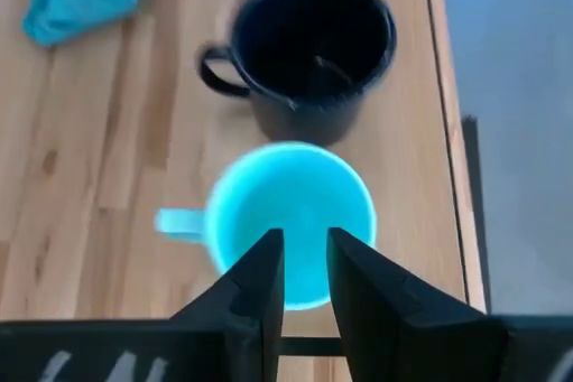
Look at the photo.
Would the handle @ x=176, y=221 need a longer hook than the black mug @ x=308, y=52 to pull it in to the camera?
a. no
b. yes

a. no

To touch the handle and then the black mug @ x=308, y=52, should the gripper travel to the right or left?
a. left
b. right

b. right

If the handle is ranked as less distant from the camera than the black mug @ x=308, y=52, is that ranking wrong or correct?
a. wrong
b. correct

b. correct

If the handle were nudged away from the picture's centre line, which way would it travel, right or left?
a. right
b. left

b. left

